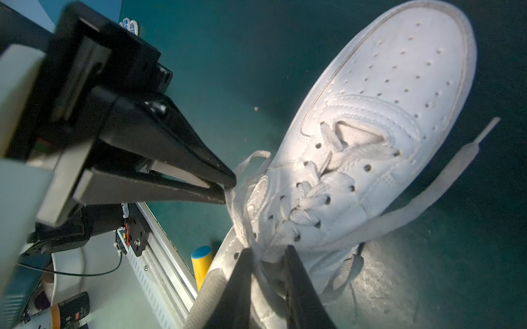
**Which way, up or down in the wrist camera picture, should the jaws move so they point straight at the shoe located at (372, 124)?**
up

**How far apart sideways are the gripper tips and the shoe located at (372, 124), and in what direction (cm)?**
right 5.7

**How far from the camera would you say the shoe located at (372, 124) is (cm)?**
9.6

